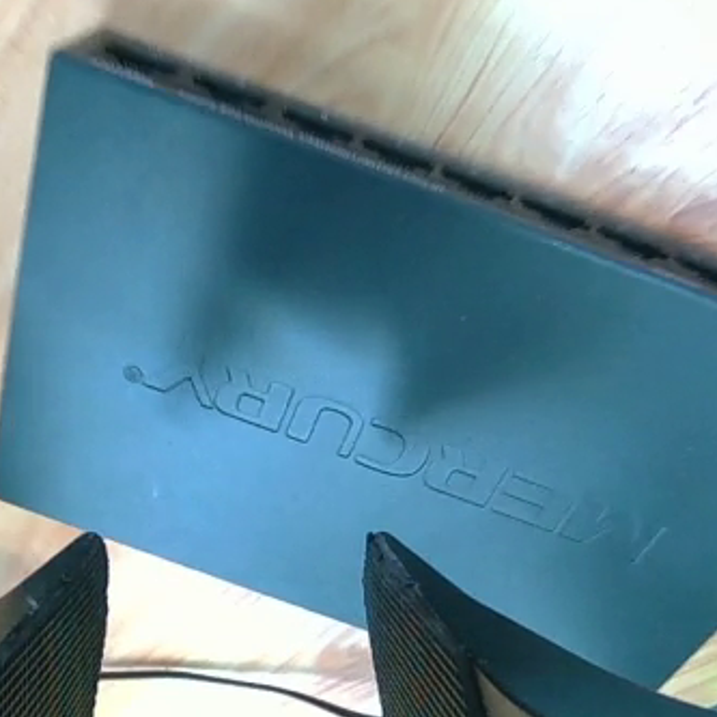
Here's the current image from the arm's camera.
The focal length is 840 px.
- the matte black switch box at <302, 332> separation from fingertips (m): 0.043
